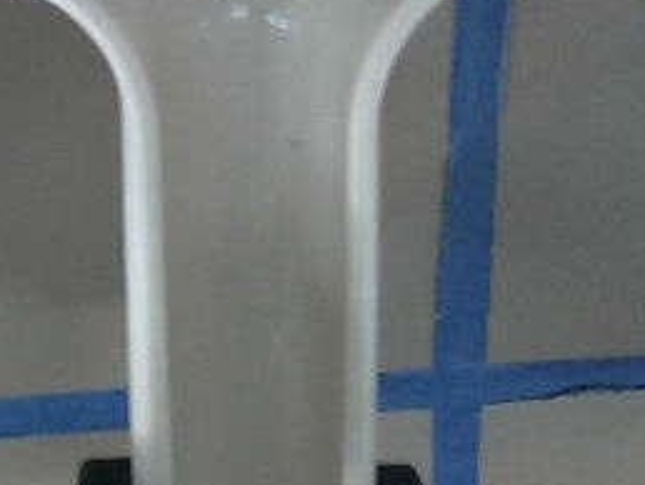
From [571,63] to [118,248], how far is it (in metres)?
0.089

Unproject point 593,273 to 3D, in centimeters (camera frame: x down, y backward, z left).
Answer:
(0.6, -23.3, -5.2)

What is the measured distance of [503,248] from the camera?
0.228 meters

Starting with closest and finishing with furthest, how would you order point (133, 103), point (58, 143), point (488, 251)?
1. point (133, 103)
2. point (58, 143)
3. point (488, 251)

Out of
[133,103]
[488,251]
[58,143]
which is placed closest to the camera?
[133,103]

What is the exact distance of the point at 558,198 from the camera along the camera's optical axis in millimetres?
226

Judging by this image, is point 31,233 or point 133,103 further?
point 31,233

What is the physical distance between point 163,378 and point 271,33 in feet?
0.145

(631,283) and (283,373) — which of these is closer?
(283,373)

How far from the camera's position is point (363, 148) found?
0.466 ft

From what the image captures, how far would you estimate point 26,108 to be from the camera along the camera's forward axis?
0.203 m

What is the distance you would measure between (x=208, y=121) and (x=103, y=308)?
0.087 metres

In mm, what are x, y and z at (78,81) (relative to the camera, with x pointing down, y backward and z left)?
(-29, -203, 43)

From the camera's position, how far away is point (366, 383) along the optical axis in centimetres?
14.5

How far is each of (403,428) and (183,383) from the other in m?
0.102

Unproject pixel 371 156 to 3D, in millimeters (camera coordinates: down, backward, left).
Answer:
(-10, -143, -6)

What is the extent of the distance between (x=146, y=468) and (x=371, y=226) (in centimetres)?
4.1

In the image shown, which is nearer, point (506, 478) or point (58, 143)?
point (58, 143)

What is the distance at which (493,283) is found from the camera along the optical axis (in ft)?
0.754

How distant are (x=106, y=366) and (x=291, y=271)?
89mm

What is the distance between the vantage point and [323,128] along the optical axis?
0.142m

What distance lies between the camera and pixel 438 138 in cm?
21.8

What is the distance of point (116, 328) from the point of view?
22.0 cm
